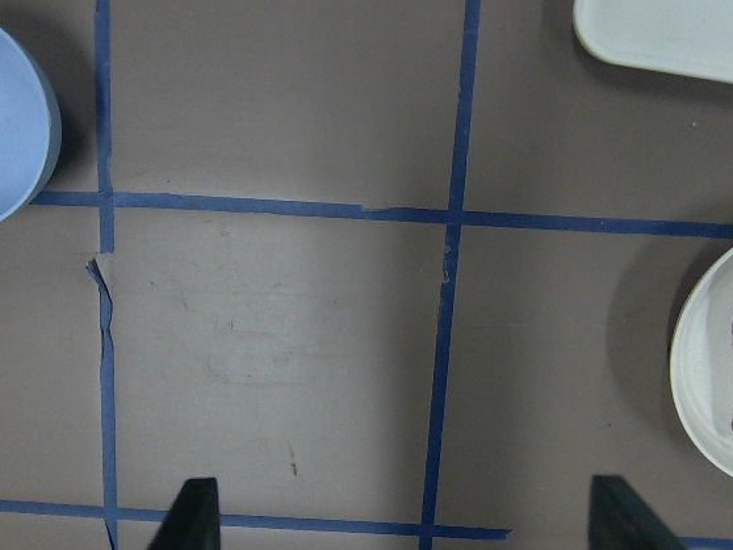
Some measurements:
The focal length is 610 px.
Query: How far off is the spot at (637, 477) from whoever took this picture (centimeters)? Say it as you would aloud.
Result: Forty-six centimetres
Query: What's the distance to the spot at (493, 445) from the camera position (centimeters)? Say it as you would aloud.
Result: Forty-six centimetres
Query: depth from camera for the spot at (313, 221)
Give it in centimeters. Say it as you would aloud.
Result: Forty-three centimetres
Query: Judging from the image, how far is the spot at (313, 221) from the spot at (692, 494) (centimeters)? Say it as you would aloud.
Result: Thirty-five centimetres
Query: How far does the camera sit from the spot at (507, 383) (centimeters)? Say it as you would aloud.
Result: Forty-five centimetres
